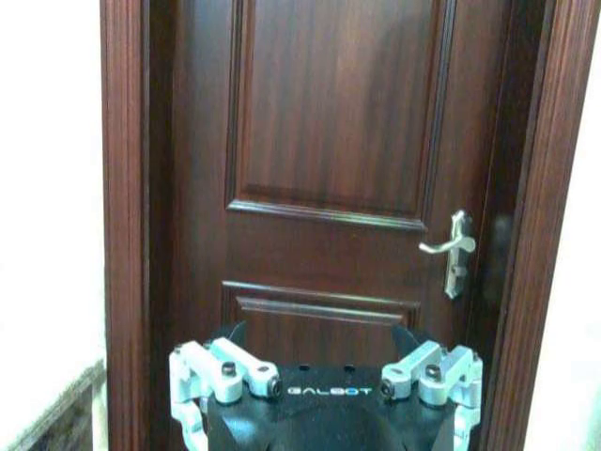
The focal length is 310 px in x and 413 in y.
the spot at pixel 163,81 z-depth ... 593 mm
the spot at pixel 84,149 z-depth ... 570 mm
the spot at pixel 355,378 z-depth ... 143 mm
